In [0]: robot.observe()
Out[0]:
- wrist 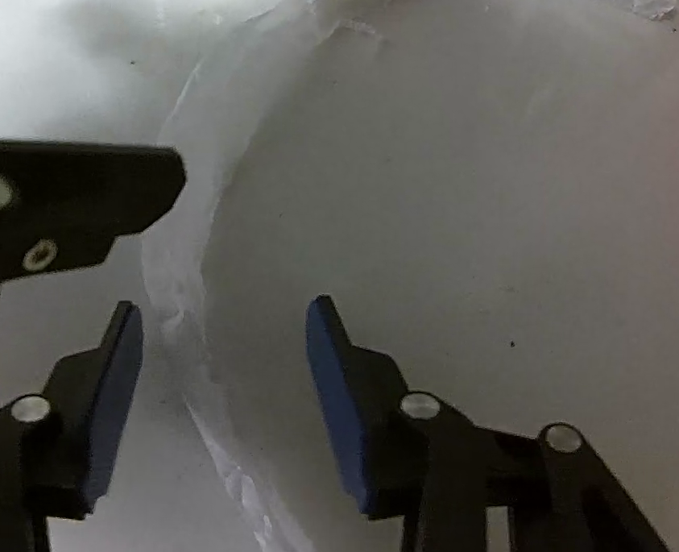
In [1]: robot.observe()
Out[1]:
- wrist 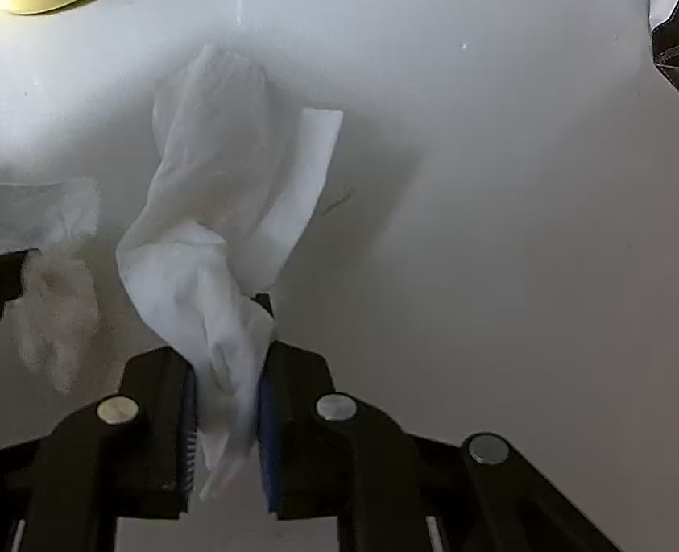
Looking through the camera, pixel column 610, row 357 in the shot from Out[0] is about 0.148 metres away.
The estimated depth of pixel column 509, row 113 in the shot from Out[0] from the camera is 0.174 metres.
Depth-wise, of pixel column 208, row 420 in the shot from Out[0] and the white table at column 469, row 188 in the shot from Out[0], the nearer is pixel column 208, row 420 in the shot from Out[0].
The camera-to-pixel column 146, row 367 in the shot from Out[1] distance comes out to 0.089 metres.
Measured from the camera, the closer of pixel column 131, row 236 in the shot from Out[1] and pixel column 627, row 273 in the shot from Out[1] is pixel column 131, row 236 in the shot from Out[1].
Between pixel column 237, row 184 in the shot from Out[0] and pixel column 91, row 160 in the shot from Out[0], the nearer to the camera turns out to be pixel column 91, row 160 in the shot from Out[0].
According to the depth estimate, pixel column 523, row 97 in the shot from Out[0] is 0.178 metres from the camera.
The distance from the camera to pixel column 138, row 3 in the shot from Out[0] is 0.165 metres.
